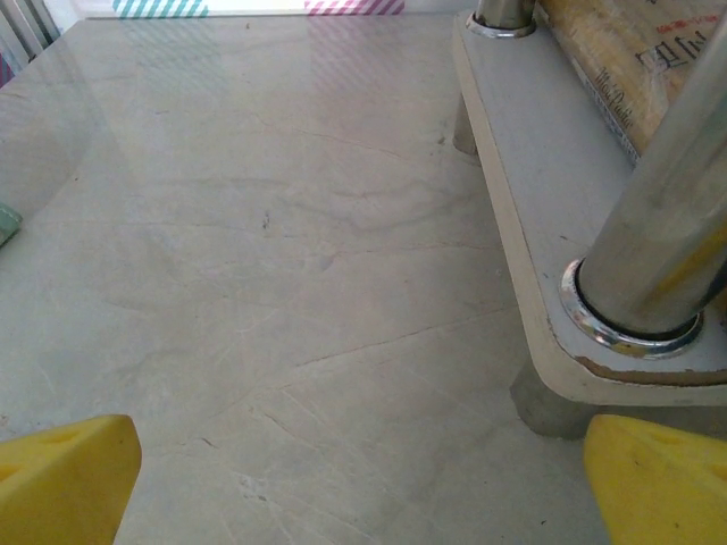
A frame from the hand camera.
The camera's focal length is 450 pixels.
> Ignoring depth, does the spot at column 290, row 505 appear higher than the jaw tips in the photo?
No.
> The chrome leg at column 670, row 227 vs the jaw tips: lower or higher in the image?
Higher.
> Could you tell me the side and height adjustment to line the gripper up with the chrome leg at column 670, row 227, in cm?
5.4 centimetres to the right and 4.6 centimetres up.
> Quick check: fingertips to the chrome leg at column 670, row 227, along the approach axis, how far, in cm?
0.5 centimetres.
